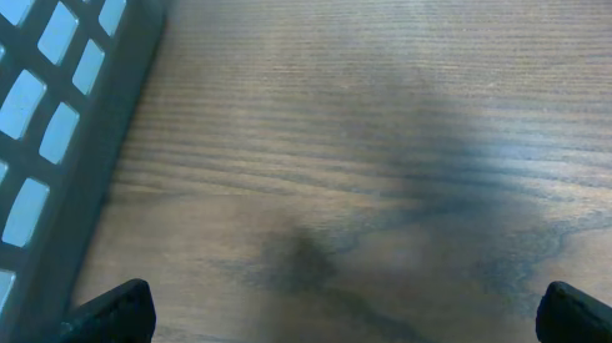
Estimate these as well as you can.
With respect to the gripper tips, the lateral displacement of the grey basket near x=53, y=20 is 11.7 centimeters left.
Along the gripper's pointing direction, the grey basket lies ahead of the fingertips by 10.1 centimeters.
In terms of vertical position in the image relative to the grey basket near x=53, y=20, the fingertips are further down.
